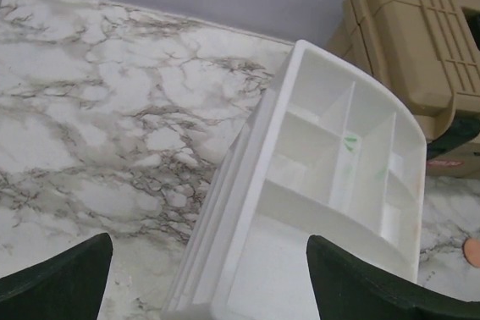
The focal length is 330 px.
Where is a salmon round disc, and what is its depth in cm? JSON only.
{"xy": [475, 251], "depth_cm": 59.5}
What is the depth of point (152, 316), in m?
0.42
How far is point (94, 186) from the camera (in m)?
0.45
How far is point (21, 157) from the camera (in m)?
0.44
